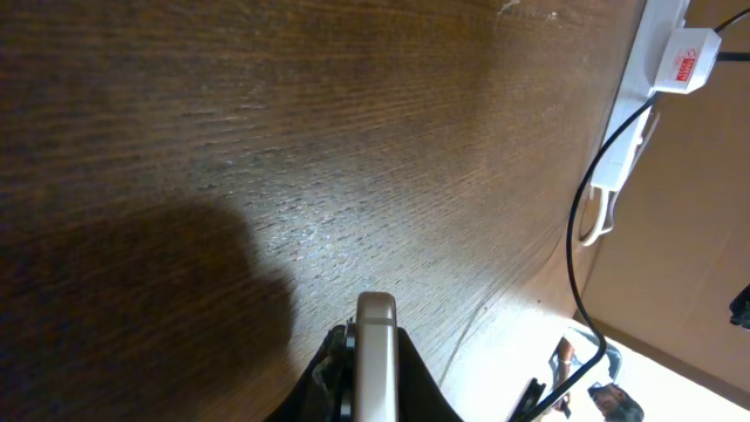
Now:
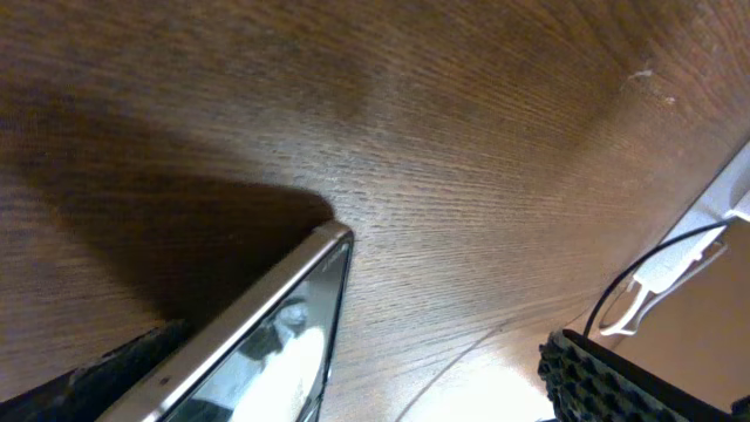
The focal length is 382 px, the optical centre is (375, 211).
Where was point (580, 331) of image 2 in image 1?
[564, 255]
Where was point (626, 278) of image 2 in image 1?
[585, 190]
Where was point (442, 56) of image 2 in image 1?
[232, 109]
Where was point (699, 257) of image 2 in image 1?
[640, 141]
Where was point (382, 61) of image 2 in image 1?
[137, 160]
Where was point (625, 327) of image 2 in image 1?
[604, 226]
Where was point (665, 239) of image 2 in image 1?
[604, 141]
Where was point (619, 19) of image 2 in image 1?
out of view
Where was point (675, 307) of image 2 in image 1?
[636, 188]
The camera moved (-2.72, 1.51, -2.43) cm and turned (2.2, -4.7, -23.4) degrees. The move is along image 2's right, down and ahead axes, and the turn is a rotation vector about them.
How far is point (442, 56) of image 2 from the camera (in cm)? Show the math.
Same point in image 1: (232, 109)
Lens distortion: small
With the camera's turn undone = (232, 109) rotated by (-2.2, 4.7, 23.4) degrees = (314, 86)
Parallax in x = 314 - 442 = -128 px
Pixels from centre = 314 - 375 = -61 px
Depth = (focal length * move right - pixels from centre * move ahead) / parallax = (382 * (-2.72) - (-61) * (-2.43)) / (-128) = (-1039.04 - 148.23) / (-128) = -1187.27 / (-128) = 9.3 cm
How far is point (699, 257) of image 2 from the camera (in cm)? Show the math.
Same point in image 1: (640, 141)
Lens distortion: small
With the camera's turn undone = (640, 141) rotated by (-2.2, 4.7, 23.4) degrees = (692, 276)
Parallax in y = 276 - 257 = 19 px
Pixels from centre = 276 - 211 = 65 px
Depth = (focal length * move down - pixels from centre * move ahead) / parallax = (382 * 1.51 - 65 * (-2.43)) / 19 = (576.82 - (-157.95)) / 19 = 734.77 / 19 = 38.7 cm
